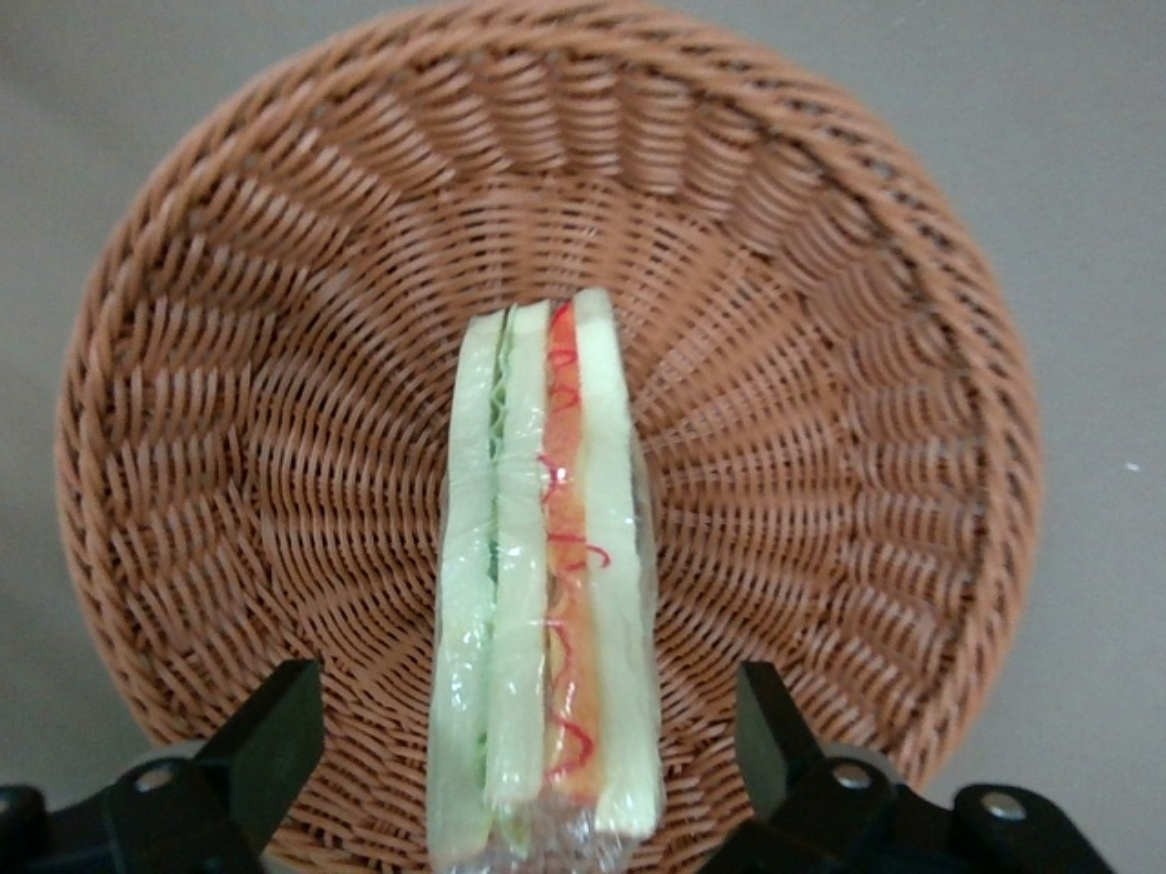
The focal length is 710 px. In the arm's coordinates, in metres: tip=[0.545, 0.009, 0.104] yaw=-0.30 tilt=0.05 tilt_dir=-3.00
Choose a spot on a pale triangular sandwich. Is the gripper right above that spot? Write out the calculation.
Pale triangular sandwich: at (540, 583)
Where the gripper would land: (535, 672)
Gap right in the image ≈ 0.000 m
Gap up in the image ≈ 0.019 m
Image right, in the arm's axes = (cos(yaw), sin(yaw)) = (cos(-0.30), sin(-0.30)) = (0.955, -0.296)
Image up, in the arm's axes = (-sin(yaw), cos(yaw)) = (0.296, 0.955)
Move = gap right * image right + gap up * image up = 0.000 * (0.955, -0.296) + 0.019 * (0.296, 0.955) = (0.006, 0.018) m
Goal = tip + move = (0.545, 0.009) + (0.006, 0.018) = (0.551, 0.027) m
Distance to move = sqrt(0.006^2 + 0.018^2) = 0.019 m
Lined up (within 0.02 m)? 0.019 < 0.02, so yes
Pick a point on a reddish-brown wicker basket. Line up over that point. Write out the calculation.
Reddish-brown wicker basket: at (855, 365)
Where the gripper would land: (535, 672)
Gap right in the image ≈ 0.096 m
Gap up in the image ≈ 0.064 m
Image right, in the arm's axes = (cos(yaw), sin(yaw)) = (cos(-0.30), sin(-0.30)) = (0.955, -0.296)
Image up, in the arm's axes = (-sin(yaw), cos(yaw)) = (0.296, 0.955)
Move = gap right * image right + gap up * image up = 0.096 * (0.955, -0.296) + 0.064 * (0.296, 0.955) = (0.111, 0.033) m
Goal = tip + move = (0.545, 0.009) + (0.111, 0.033) = (0.656, 0.042) m
Distance to move = sqrt(0.111^2 + 0.033^2) = 0.116 m
Lined up before moving (within 0.02 m)? 0.116 >= 0.02, so no
